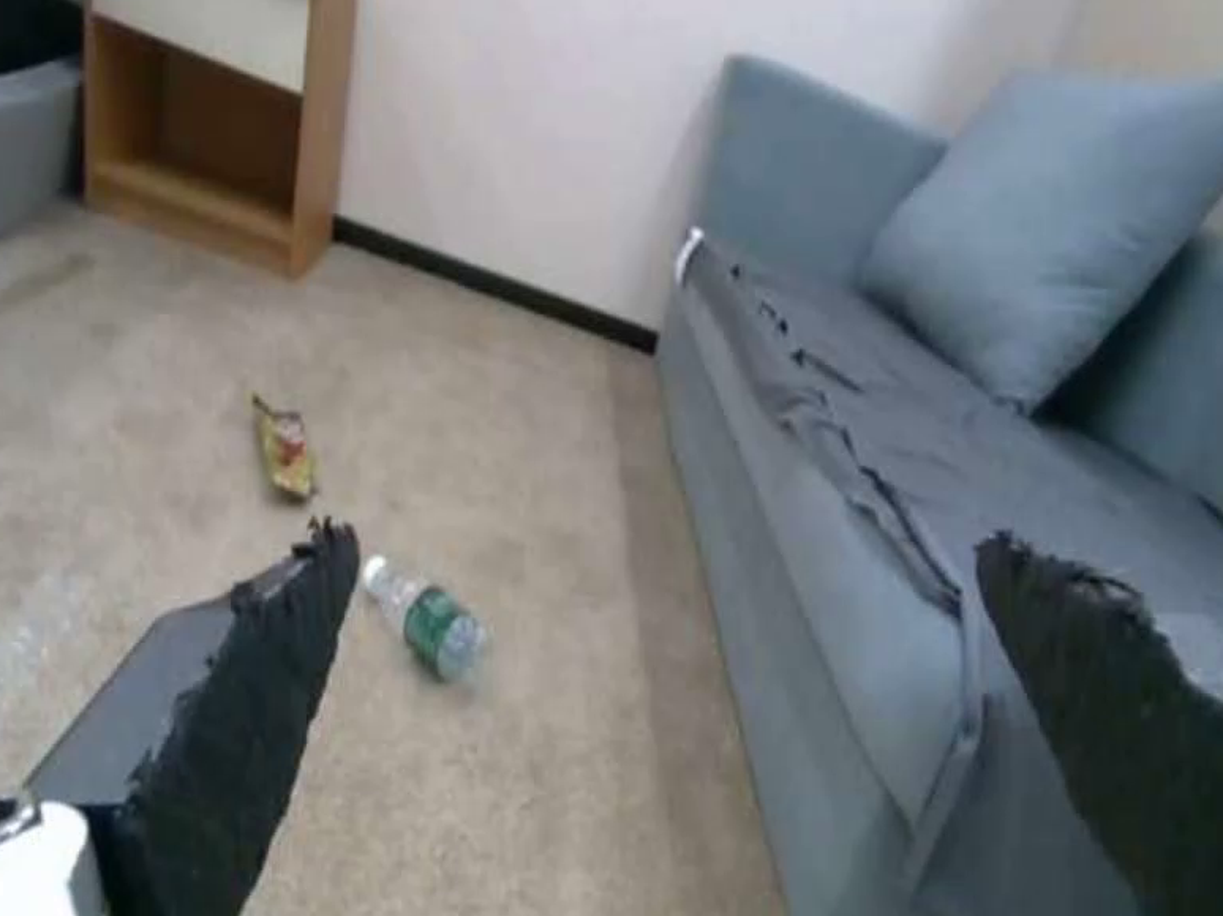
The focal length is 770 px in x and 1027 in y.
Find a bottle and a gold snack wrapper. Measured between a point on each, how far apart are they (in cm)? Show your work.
Bottle: at (444, 635), depth ≈ 81.4 cm
Gold snack wrapper: at (280, 430), depth ≈ 108.7 cm
Gap across the image ≈ 35.4 cm
Depth gap = 108.7 - 81.4 = 27.3 cm
Straight-line distance = √(gap across the image² + depth gap²) = √(35.4² + 27.3²) = 44.7 cm
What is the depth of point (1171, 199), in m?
1.154
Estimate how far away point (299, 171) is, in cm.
149.9
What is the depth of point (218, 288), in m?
1.413
